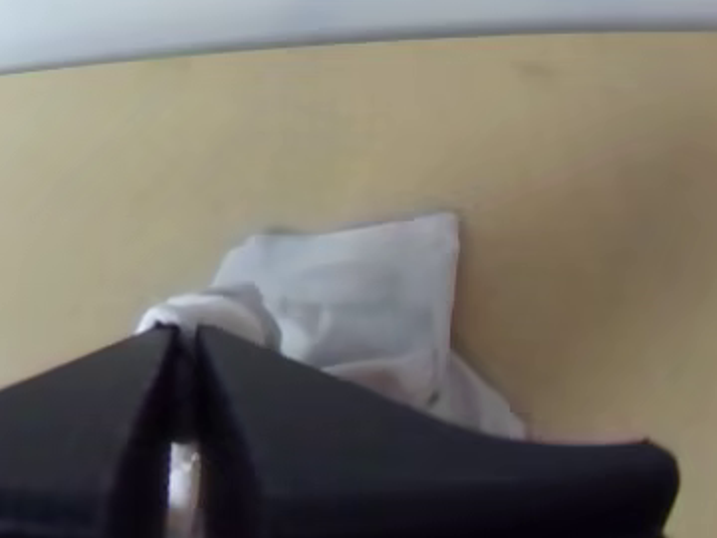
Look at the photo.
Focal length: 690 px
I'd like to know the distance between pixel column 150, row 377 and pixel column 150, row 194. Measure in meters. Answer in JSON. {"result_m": 0.45}
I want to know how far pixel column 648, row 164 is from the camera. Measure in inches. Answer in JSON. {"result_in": 19}
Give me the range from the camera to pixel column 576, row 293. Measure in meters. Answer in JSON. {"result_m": 0.44}
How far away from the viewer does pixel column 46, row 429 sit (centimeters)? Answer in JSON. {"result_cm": 5}
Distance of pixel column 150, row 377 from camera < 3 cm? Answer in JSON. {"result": false}
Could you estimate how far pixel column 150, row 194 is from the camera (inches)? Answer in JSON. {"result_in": 20}
